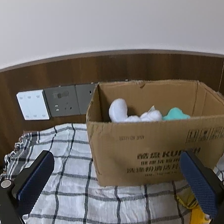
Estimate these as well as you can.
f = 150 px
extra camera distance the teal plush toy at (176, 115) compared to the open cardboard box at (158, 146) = 4.2 inches
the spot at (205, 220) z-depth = 6.7 inches
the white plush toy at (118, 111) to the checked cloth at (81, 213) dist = 7.6 inches
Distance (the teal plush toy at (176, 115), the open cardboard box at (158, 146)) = 5.4 inches
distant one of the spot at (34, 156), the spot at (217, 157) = The spot at (34, 156)
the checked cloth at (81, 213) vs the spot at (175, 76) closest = The checked cloth at (81, 213)
